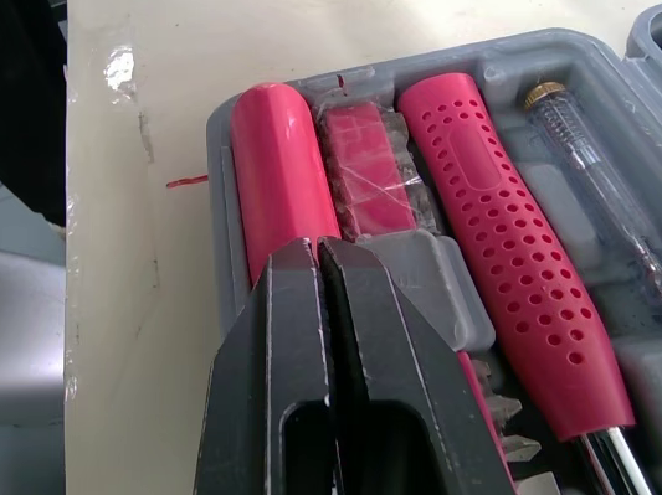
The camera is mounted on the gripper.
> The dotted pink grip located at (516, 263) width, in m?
0.020 meters
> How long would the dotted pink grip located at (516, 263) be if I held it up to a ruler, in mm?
96 millimeters
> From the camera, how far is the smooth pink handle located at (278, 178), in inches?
4.5 inches
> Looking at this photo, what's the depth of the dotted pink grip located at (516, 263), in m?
0.110 meters
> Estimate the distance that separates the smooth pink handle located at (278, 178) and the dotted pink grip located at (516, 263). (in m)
0.058 meters
